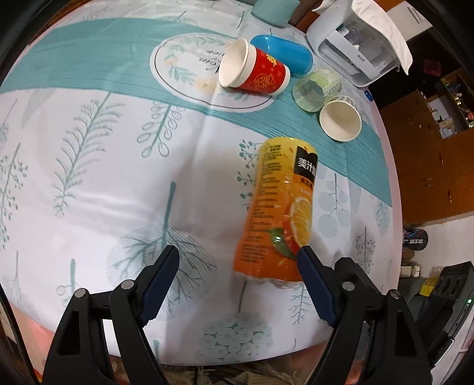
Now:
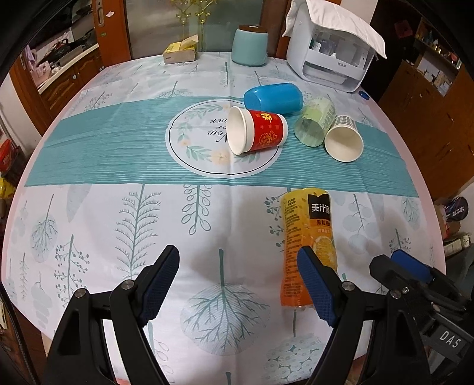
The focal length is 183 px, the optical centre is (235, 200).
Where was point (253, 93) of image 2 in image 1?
[264, 39]
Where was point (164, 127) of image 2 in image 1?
[155, 44]
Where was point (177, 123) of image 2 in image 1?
[170, 44]
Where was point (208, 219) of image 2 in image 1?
[169, 143]
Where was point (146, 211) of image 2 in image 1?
[102, 121]
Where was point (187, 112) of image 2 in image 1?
[185, 38]
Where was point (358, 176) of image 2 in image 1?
[343, 158]
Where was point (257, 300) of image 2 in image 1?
[203, 257]
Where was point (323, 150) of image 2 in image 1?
[315, 119]
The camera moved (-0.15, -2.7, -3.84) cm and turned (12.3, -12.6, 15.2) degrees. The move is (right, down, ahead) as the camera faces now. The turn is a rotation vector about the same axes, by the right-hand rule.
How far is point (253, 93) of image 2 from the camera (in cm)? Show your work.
Same point in image 1: (264, 39)
Lens distortion: too large to triangulate
Depth by eye ≈ 27.8 cm
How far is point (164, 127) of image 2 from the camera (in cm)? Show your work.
Same point in image 1: (155, 44)
Lens distortion: too large to triangulate
Depth by eye ≈ 28.7 cm
